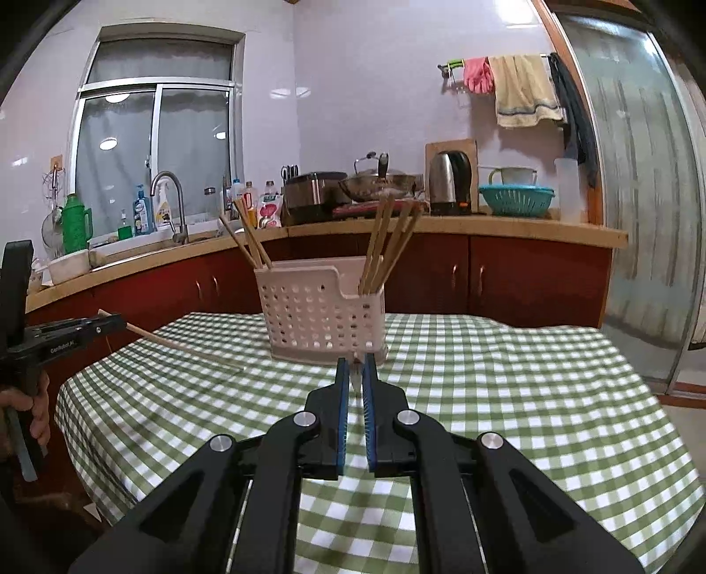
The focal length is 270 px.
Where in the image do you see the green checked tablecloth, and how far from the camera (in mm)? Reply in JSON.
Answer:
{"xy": [508, 398], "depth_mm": 266}

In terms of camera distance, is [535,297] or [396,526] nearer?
[396,526]

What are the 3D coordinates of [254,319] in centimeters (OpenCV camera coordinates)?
(-23.1, 4.7, 59.6)

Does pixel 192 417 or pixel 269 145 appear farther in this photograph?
pixel 269 145

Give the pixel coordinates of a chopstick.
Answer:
[355,382]

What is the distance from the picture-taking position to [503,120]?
79.7 centimetres

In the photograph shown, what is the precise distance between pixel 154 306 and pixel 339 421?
0.867 meters

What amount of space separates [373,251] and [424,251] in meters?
0.441

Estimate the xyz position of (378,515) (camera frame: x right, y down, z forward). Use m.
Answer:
(0.018, 0.163, 0.156)

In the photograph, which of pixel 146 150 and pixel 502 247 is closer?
pixel 502 247

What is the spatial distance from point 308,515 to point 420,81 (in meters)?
1.549

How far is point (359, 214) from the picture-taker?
36.93 inches

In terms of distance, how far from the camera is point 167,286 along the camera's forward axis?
0.710m

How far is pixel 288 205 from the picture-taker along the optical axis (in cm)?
115.0

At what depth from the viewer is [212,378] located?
14.24 inches

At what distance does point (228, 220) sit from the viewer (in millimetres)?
1278

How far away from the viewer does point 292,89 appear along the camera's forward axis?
149.1 cm

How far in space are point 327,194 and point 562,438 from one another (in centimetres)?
116.3

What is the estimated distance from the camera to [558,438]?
18.7 centimetres
